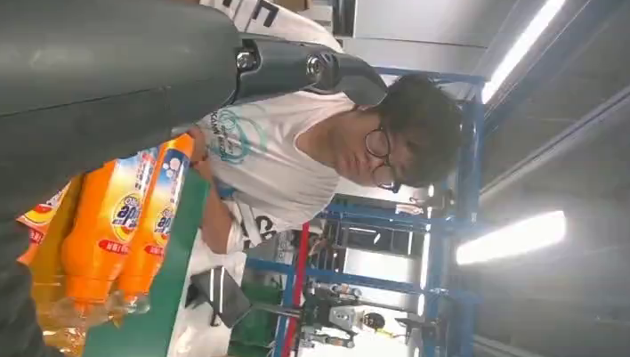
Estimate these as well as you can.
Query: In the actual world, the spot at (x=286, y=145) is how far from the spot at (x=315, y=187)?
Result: 12.7 centimetres.
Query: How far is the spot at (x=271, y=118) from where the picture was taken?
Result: 83.5 centimetres.
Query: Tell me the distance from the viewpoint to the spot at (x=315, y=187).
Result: 90.9 centimetres.
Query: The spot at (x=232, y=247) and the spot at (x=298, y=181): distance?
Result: 24.0 centimetres.
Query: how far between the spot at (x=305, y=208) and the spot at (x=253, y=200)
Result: 13.2 centimetres.
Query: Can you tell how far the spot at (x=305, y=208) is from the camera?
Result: 94.8 centimetres.
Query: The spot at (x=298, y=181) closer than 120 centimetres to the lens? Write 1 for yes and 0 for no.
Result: 1
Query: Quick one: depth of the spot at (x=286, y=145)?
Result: 85.2 centimetres.
